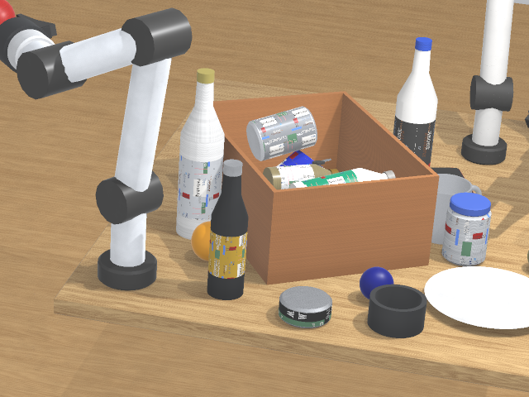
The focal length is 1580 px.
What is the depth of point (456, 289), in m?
2.65
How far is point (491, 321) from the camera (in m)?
2.55
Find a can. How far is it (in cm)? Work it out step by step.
Pixel: (282, 133)
Edge pixels: (249, 143), (315, 123)
Span in the image = sqrt((315 - 249)^2 + (143 - 123)^2) = 69 px
True span: about 12.3 cm
Depth = focal length * true span / span in the image = 1580 * 12.3 / 69 = 281.7 cm
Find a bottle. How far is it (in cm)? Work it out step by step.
Pixel: (200, 160)
Edge pixels: (198, 225), (205, 67)
Span in the image = sqrt((205 - 198)^2 + (225 - 67)^2) = 158 px
True span: about 28.0 cm
Depth = focal length * true span / span in the image = 1580 * 28.0 / 158 = 280.0 cm
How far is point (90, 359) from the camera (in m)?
4.12
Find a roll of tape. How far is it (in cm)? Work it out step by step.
Pixel: (397, 311)
Edge pixels: (369, 308), (425, 314)
Span in the image = sqrt((425 - 369)^2 + (314 - 308)^2) = 56 px
True span: about 8.9 cm
Depth = focal length * true span / span in the image = 1580 * 8.9 / 56 = 251.1 cm
